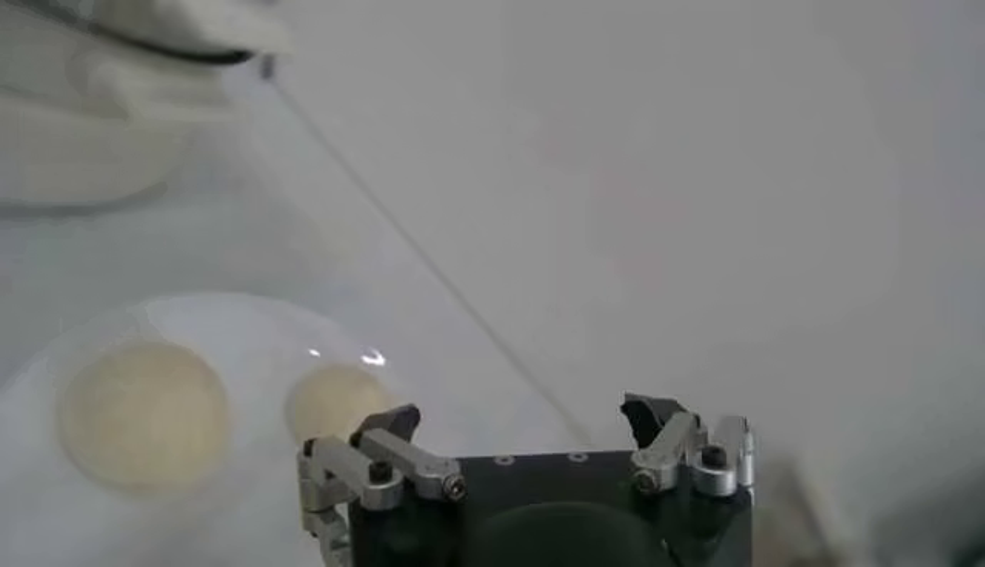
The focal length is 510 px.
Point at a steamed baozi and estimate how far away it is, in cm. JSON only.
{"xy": [142, 413], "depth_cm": 28.7}
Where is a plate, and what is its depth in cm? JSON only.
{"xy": [231, 318], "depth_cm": 37.6}
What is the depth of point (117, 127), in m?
0.315
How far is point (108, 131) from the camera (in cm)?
31.3
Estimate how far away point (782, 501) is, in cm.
58.9
